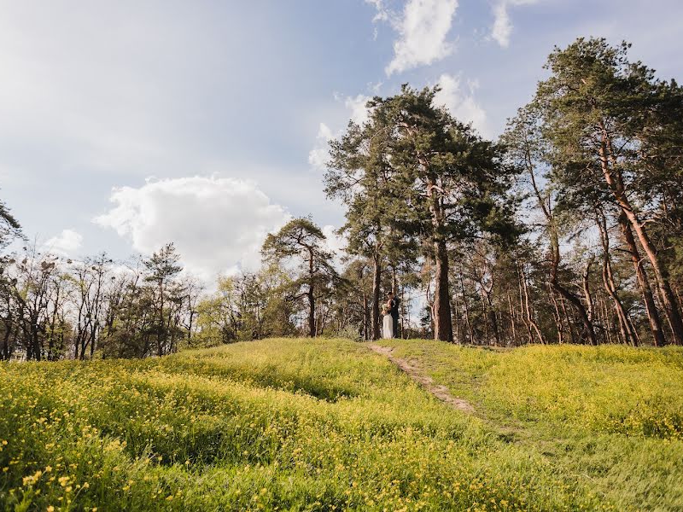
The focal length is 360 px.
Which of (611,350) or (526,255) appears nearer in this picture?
(611,350)

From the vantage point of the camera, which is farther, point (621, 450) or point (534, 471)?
point (621, 450)

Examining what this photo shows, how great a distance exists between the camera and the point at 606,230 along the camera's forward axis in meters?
23.8

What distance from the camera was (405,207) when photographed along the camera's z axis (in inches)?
826

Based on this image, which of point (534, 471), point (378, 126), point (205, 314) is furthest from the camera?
point (205, 314)

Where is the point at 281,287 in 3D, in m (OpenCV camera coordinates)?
(-5.35, 2.77, 31.51)

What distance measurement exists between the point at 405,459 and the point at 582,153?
827 inches

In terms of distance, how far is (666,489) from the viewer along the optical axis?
227 inches

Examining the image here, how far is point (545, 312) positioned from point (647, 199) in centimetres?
3174

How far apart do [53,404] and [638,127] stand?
24.3 meters

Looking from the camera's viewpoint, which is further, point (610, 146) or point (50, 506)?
point (610, 146)

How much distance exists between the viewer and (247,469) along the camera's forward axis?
14.1 feet

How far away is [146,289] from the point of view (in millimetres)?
42017

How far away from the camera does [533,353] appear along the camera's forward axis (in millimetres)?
14940

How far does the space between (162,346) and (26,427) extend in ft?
147

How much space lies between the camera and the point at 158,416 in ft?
18.4

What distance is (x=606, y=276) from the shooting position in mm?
26936

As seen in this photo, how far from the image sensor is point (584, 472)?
6.41 m

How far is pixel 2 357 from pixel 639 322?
72019mm

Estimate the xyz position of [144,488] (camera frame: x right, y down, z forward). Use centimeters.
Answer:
(-193, 228, 348)

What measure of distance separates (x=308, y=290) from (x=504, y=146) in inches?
817

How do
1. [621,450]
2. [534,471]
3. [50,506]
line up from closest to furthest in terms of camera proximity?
[50,506]
[534,471]
[621,450]

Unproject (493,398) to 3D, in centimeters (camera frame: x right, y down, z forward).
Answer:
(459, 429, 1080)
